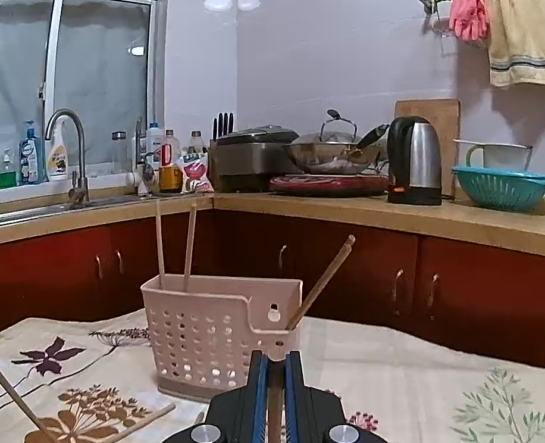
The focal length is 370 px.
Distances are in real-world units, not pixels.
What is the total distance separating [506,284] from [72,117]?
1.449 meters

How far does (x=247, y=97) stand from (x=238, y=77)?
0.484 ft

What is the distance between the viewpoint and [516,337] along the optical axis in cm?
57.0

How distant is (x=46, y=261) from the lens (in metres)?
0.841

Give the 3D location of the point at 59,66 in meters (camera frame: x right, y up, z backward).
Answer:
(-1.014, 0.784, -1.443)

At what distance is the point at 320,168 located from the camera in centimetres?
113.6

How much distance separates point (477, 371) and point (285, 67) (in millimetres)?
1585

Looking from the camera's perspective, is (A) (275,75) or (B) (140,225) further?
(A) (275,75)

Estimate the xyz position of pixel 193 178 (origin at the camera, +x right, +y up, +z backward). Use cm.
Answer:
(-31.4, 17.3, -143.3)

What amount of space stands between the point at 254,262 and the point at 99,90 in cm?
123.7

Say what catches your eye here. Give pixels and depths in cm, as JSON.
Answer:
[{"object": "perforated pink plastic basket", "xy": [209, 341], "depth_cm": 39.6}, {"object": "floral tabletop", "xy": [484, 401], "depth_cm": 37.2}]

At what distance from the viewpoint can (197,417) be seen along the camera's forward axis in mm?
373

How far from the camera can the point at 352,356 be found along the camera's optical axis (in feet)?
1.775

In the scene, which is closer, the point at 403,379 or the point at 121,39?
the point at 403,379

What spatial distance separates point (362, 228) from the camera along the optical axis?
0.806 metres

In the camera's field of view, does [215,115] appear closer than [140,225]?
No

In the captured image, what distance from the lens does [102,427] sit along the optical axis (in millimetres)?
346

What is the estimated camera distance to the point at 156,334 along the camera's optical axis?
0.417 m
